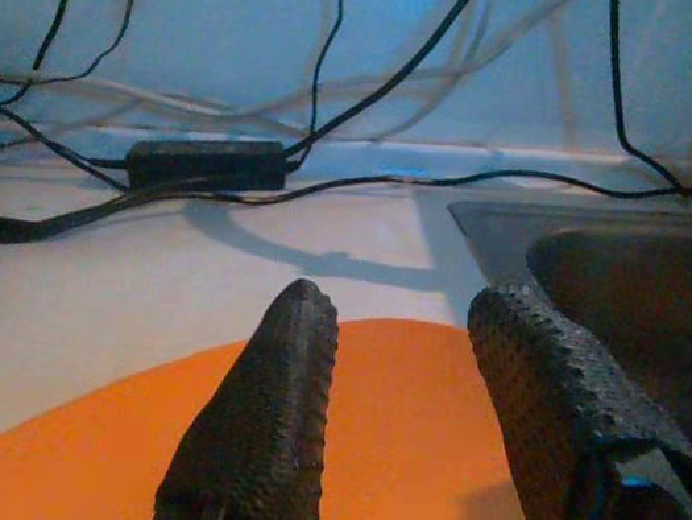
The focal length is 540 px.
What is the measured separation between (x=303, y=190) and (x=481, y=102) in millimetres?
196

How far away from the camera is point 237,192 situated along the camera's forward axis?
1.544 feet

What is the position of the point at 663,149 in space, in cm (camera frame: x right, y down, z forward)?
(32.6, -11.3, 53.0)

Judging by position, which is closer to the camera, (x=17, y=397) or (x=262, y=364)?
(x=262, y=364)

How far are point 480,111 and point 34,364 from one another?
431mm

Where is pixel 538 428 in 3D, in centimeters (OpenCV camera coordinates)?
(2.6, 2.3, 7.0)

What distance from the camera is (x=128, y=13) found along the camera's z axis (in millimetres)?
460

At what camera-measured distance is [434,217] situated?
44.6 cm

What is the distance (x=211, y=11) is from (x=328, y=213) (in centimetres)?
20.4

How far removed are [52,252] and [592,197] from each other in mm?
468

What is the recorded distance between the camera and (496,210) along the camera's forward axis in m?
0.458

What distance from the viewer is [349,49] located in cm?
47.4

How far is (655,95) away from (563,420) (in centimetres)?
55.2

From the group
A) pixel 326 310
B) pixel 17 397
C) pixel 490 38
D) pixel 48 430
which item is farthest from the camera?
pixel 490 38

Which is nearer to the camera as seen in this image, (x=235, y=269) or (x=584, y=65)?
(x=235, y=269)

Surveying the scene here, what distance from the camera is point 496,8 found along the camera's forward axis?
1.542 ft

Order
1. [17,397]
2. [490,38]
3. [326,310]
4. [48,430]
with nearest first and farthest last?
[326,310], [48,430], [17,397], [490,38]

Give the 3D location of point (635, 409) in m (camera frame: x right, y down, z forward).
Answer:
(0.035, 0.018, 0.062)

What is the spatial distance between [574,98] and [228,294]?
39.5 centimetres

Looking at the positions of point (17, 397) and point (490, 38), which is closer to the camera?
point (17, 397)

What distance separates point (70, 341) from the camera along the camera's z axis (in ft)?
0.847

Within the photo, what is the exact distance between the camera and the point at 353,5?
460mm

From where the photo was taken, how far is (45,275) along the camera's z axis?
31.9cm
